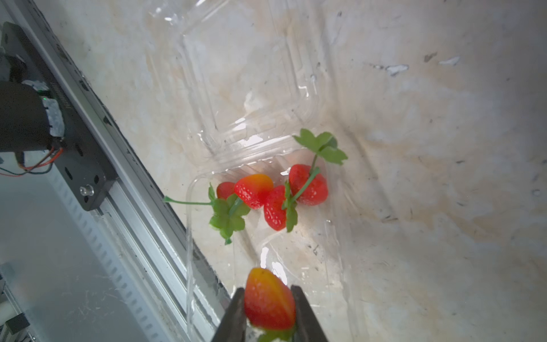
camera distance: the open container at (x=319, y=252) less than the surface at (x=410, y=39)? (Y/N)
Answer: N
Camera-to-surface at (x=290, y=150) range? [m] No need to be exact. Number only.
Answer: 0.13
I want to know how far the surface at (x=487, y=205) is from the camera. [m] No need to be exact. Number only.
Answer: 0.09
Pick the farther one: the surface at (x=237, y=44) or the surface at (x=113, y=129).
Answer: surface at (x=113, y=129)
Checking: how far is the surface at (x=88, y=34) from my camera right now? [m] No need to be exact. Number only.
Answer: 0.17
Say whether the surface at (x=145, y=281) is located less than 0.3 meters from the camera that shot this. (Y/N)
Answer: Y
